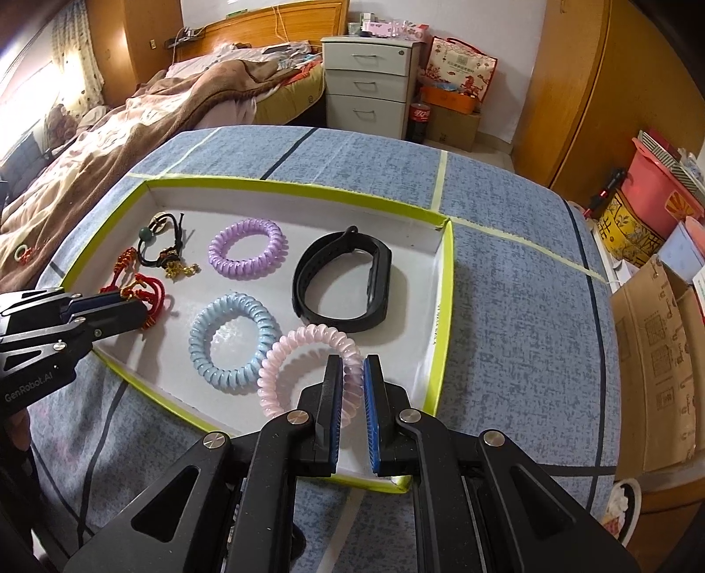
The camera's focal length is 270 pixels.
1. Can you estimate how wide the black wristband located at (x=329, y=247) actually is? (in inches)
2.1 inches
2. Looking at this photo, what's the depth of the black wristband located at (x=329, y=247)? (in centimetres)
15.8 centimetres
